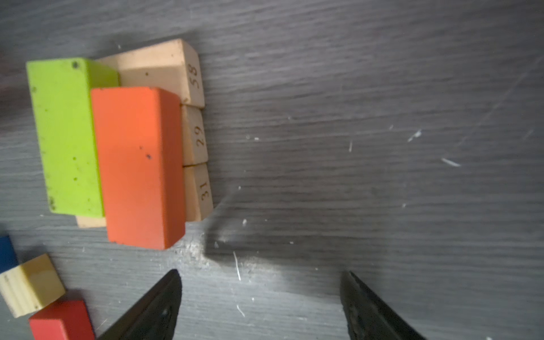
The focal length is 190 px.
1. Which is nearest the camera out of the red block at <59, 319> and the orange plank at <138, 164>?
The orange plank
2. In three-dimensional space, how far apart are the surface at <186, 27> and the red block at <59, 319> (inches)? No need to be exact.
7 inches
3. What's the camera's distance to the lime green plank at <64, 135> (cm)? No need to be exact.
8 centimetres
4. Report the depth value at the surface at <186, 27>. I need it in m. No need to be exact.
0.09 metres
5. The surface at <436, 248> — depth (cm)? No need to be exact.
8 centimetres
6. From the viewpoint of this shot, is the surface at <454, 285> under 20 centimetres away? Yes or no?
Yes
